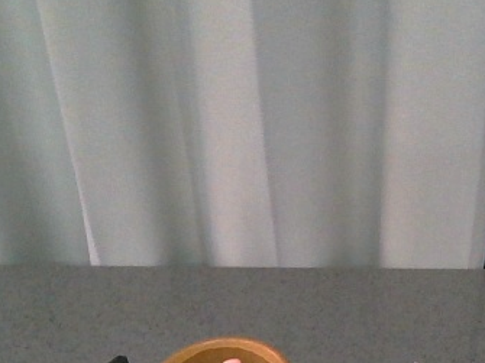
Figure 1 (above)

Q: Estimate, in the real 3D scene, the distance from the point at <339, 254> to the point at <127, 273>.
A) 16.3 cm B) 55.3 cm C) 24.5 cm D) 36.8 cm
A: C
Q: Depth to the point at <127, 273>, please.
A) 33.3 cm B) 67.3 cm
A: B
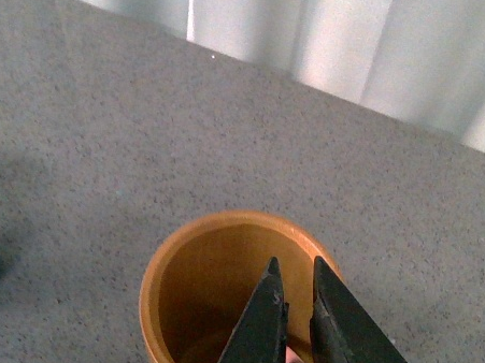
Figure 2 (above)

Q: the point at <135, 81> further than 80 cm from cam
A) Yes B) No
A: B
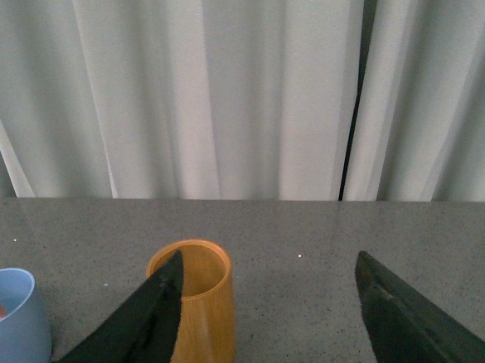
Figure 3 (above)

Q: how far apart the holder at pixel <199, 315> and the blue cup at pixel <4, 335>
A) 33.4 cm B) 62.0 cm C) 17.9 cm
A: C
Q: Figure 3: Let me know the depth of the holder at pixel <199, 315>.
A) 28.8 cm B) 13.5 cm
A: A
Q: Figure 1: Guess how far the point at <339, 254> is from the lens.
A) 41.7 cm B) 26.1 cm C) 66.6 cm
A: C
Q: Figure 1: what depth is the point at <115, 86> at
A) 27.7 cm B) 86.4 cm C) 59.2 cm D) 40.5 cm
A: C
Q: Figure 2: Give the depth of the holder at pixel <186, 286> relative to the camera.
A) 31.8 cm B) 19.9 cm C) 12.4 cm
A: B
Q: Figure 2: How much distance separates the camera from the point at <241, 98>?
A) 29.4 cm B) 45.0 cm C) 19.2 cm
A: B
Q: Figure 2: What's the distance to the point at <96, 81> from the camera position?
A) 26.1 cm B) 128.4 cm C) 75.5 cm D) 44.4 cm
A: D
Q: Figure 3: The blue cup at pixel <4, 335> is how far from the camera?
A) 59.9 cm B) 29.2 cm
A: B
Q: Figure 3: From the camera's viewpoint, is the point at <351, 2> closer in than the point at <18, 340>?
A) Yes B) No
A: B
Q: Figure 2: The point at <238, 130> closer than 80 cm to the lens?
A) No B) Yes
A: B
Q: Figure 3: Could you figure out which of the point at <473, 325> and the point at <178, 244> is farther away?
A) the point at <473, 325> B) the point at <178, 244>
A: A
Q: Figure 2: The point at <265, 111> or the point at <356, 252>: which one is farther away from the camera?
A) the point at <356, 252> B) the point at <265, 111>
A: B
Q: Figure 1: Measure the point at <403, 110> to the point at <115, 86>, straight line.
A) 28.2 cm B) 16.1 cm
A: A
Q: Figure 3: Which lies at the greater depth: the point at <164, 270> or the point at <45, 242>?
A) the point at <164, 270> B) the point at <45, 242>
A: B
